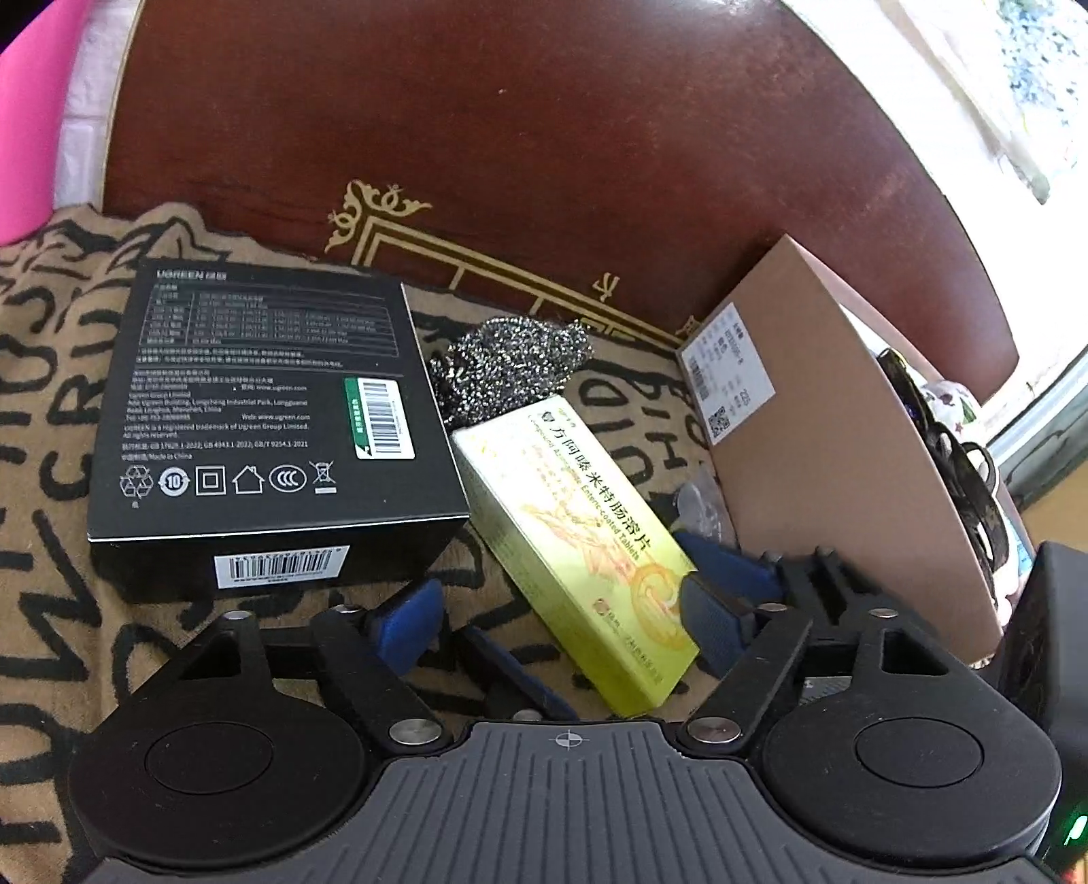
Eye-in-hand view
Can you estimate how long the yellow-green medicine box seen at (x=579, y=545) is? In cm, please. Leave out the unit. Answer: 11.8
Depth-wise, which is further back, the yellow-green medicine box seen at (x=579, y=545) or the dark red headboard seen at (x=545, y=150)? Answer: dark red headboard
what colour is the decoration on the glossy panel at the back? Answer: gold
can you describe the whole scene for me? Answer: a black ugreen box, a yellow-green medicine box, a steel scourer and an open cardboard box sit on tan fabric printed with dark letters. behind them is a dark red, glossy panel with gold decoration. a black and grey gripper with blue pads is at the bottom of the view.
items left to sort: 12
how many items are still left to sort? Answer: 12 items
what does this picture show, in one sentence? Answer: it shows a gripper in front of a few boxes and a metal scourer lying on patterned fabric.
